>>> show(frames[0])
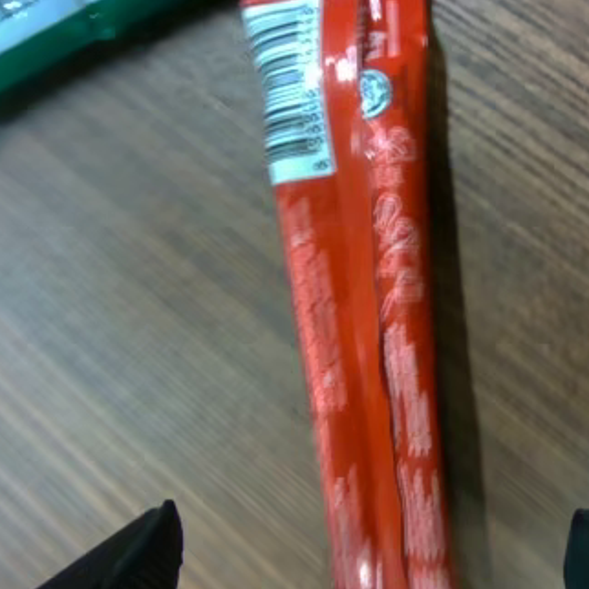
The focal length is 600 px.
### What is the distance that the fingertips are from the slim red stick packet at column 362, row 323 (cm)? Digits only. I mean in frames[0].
3.7

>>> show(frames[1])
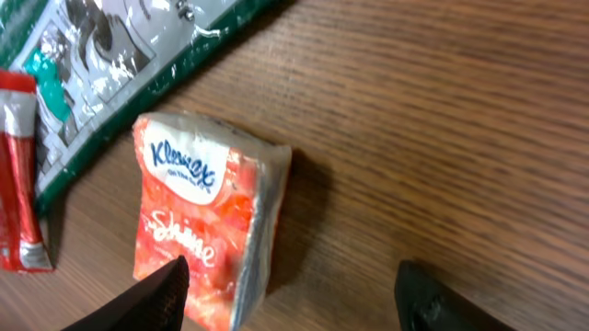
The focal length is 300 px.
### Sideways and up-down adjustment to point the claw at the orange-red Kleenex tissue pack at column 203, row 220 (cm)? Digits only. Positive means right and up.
(-3.0, +1.1)

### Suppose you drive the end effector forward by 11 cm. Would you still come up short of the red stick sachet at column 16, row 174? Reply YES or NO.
NO

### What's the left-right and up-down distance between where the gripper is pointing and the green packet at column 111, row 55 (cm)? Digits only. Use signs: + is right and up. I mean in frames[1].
(-7.6, +6.1)

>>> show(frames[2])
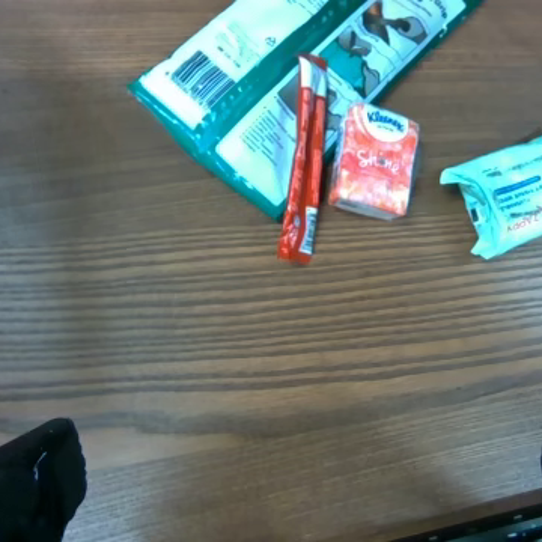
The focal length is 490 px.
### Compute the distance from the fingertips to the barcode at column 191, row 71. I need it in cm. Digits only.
31.8

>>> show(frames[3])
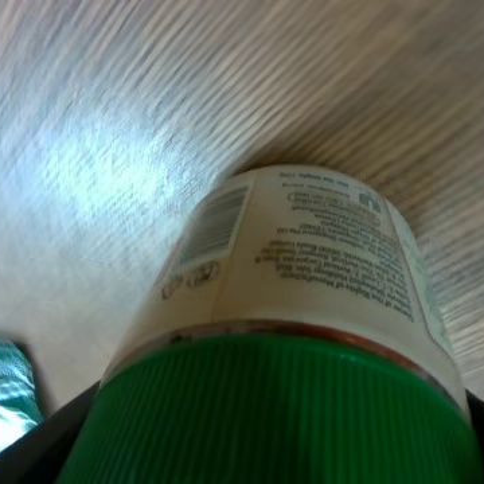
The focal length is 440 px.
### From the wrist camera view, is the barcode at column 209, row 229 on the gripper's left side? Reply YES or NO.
YES

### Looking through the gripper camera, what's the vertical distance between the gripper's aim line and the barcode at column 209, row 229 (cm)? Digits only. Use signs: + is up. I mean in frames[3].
+3.4

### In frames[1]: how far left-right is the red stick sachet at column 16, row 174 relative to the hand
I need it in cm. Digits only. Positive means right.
-16.0

